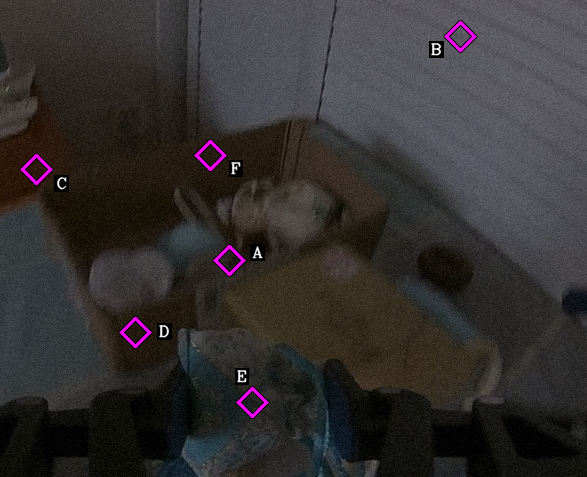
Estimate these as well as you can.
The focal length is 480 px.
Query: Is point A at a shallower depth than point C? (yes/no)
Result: Yes
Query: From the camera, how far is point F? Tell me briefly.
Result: 15.1 inches, roughly.
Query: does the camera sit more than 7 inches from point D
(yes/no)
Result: Yes
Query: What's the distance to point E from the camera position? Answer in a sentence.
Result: It's roughly 4.6 inches from the lens.
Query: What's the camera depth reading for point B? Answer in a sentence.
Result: That's 15.7 inches.
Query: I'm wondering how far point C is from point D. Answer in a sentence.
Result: It's about 15.6 inches.
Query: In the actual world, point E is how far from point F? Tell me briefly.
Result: roughly 11.7 inches
